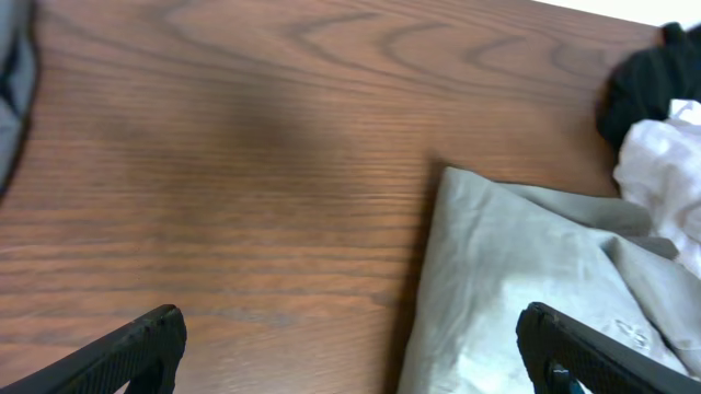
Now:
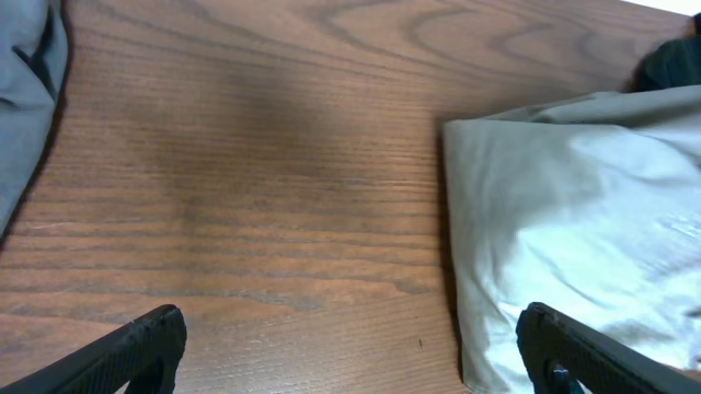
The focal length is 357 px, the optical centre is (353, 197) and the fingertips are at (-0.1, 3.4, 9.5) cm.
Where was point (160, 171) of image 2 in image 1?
[130, 190]
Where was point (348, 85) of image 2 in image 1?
[323, 101]
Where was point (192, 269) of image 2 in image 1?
[163, 289]
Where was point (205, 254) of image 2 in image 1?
[177, 273]
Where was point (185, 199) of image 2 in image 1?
[156, 218]
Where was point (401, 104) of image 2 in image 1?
[376, 118]
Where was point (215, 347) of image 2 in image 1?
[188, 367]
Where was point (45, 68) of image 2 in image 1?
[10, 90]
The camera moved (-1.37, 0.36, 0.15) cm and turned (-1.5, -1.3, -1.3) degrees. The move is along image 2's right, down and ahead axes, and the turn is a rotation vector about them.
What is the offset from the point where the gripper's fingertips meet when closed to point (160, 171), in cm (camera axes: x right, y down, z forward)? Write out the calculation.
Same point in image 1: (130, 190)
Lens distortion: small
Without the rotation = (130, 190) rotated by (1.5, 1.3, 1.3) degrees = (141, 176)
Disparity in x = 141 - 160 = -19 px
Pixels from centre = 141 - 353 = -212 px
Depth = (focal length × move right - pixels from centre × move ahead) / disparity = (357 × (-1.37) - (-212) × 0.15) / (-19) = (-489.09 - (-31.8)) / (-19) = -457.29 / (-19) = 24.1 cm
Right of the camera ≈ -13.2 cm
Down from the camera ≈ -1.8 cm
From the fingertips = (right, down, depth) - fingertips = (-13.2, -1.8, 24.1) - (-0.1, 3.4, 9.5) = (-13.1, -5.2, 14.6) cm
Between the fingers? no
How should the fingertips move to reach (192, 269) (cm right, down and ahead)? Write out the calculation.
Same point in image 1: (163, 289)
Lens distortion: small
Without the rotation = (163, 289) rotated by (1.5, 1.3, 1.3) degrees = (173, 274)
Disparity in x = 173 - 192 = -19 px
Pixels from centre = 173 - 353 = -180 px
Depth = (focal length × move right - pixels from centre × move ahead) / disparity = (357 × (-1.37) - (-180) × 0.15) / (-19) = (-489.09 - (-27)) / (-19) = -462.09 / (-19) = 24.3 cm
Right of the camera ≈ -11.1 cm
Down from the camera ≈ 5.0 cm
From the fingertips = (right, down, depth) - fingertips = (-11.1, 5.0, 24.3) - (-0.1, 3.4, 9.5) = (-11.0, 1.6, 14.8) cm
Between the fingers? no
